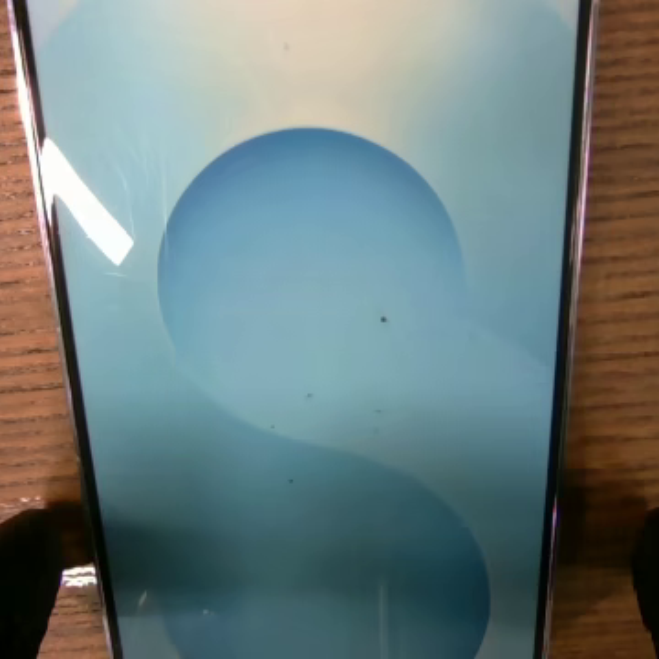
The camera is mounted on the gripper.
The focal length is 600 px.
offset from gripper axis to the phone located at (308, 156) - 0.5 cm to the left and 5.8 cm up.
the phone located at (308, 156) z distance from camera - 7.9 cm.
